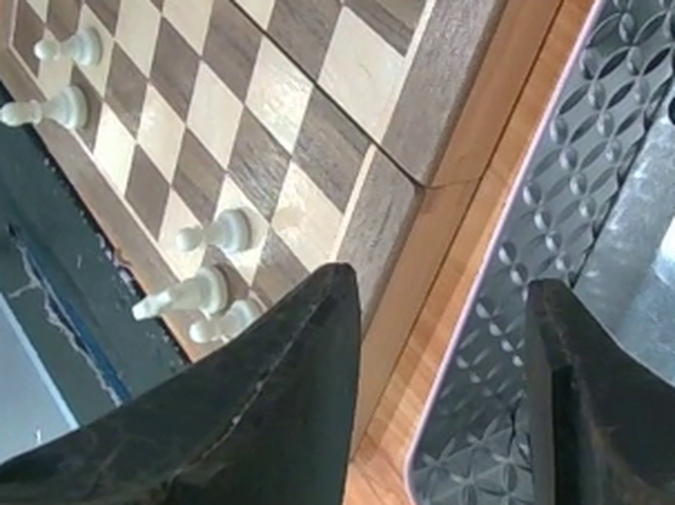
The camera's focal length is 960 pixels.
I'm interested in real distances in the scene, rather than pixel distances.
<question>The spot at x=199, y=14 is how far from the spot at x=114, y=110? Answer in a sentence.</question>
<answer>As the crow flies, the spot at x=114, y=110 to the spot at x=199, y=14 is 8.4 centimetres.</answer>
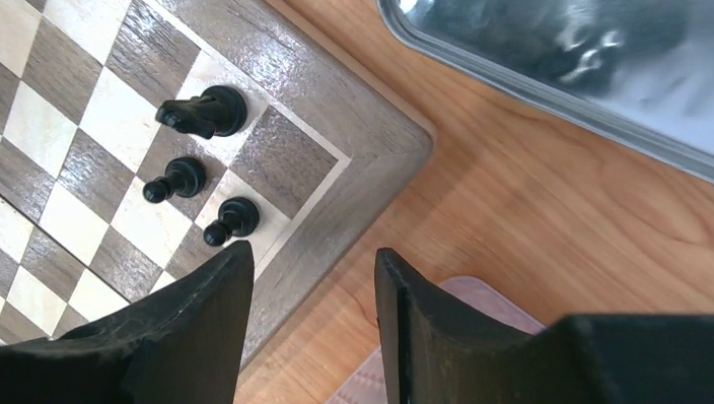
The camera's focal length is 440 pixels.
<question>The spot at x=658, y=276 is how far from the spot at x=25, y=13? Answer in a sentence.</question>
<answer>As the crow flies, the spot at x=25, y=13 to the spot at x=658, y=276 is 25.7 centimetres.</answer>
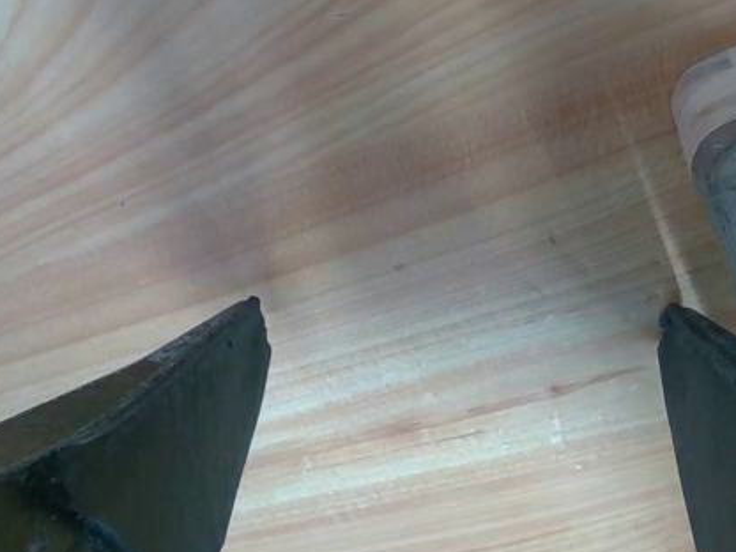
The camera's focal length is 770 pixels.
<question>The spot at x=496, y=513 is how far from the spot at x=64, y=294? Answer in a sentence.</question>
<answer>As the crow flies, the spot at x=64, y=294 to the spot at x=496, y=513 is 11.2 centimetres.</answer>
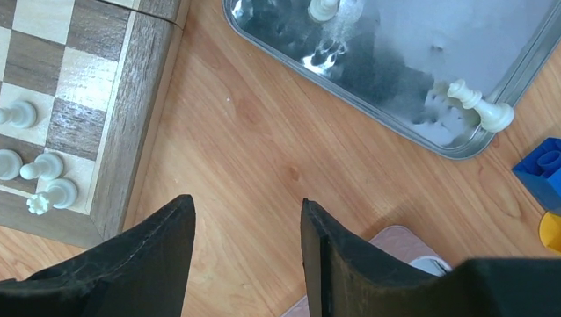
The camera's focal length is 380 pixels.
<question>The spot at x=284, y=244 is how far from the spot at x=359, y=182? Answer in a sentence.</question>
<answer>As the crow flies, the spot at x=359, y=182 to the spot at x=284, y=244 is 6.5 centimetres.</answer>
